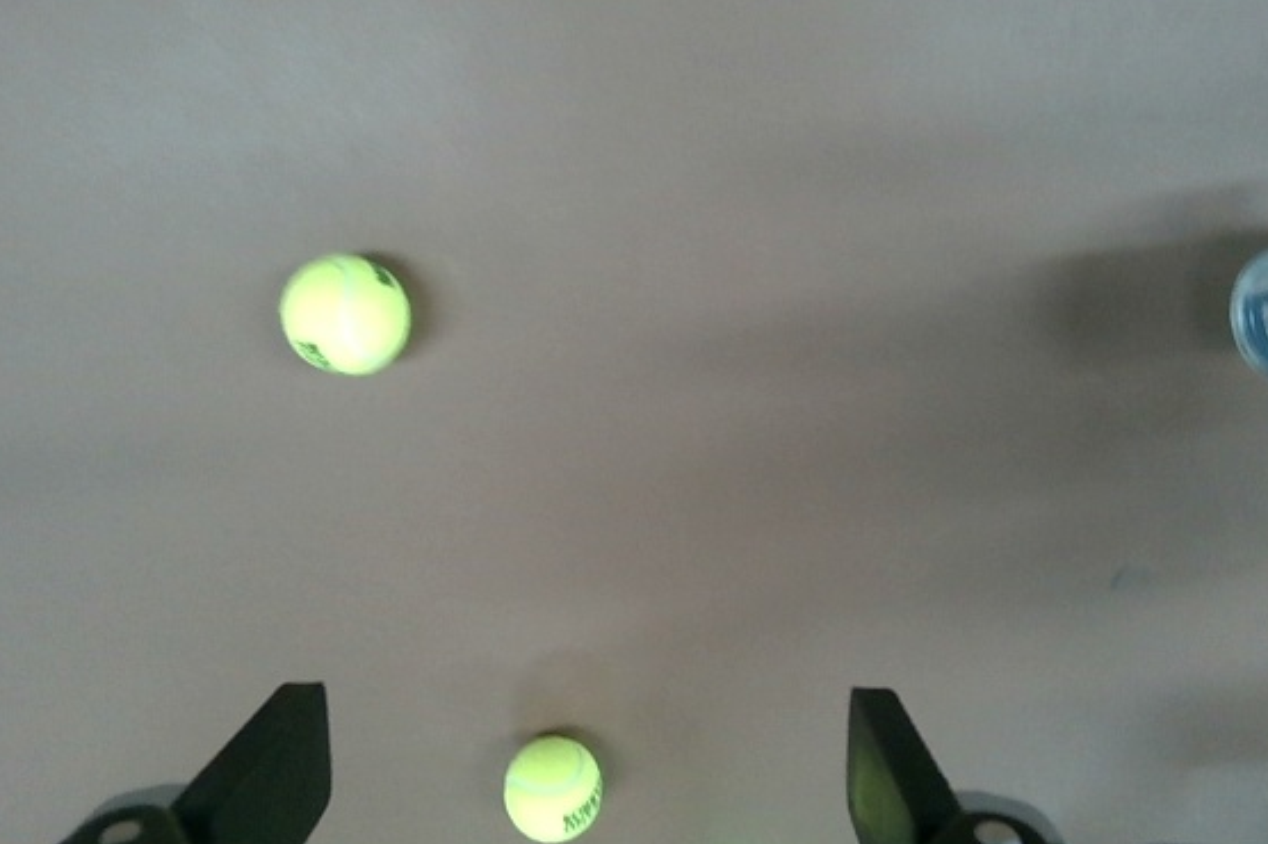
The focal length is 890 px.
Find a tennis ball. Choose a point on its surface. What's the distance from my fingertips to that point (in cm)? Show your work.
Where the fingertips would meet: pixel (587, 738), depth ≈ 16.4 cm
Tennis ball: pixel (553, 785), depth ≈ 59.9 cm
Forward = object depth − fingertip depth = 59.9 − 16.4 = 43.5 cm
Right of the fingertips ≈ -5.1 cm
Down from the fingertips ≈ 19.7 cm
Straight-line distance = √(forward² + right² + down²) = √(43.5² + (-5.1)² + 19.7²) = 48.0 cm
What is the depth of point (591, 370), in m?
0.558
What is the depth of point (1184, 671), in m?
0.645
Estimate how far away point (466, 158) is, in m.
0.515
